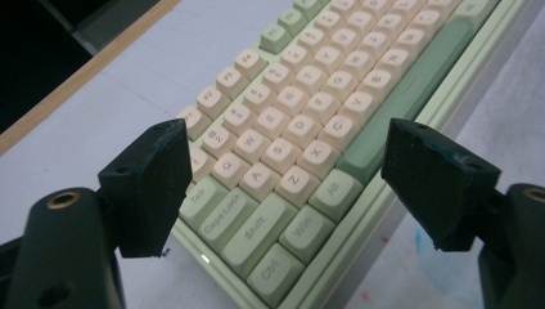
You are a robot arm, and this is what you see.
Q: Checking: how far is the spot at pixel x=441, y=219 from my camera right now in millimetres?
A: 84
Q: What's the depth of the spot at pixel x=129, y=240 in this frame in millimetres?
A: 79
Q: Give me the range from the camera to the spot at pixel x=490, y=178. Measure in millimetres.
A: 74
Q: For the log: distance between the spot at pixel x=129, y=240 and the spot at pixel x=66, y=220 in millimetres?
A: 19
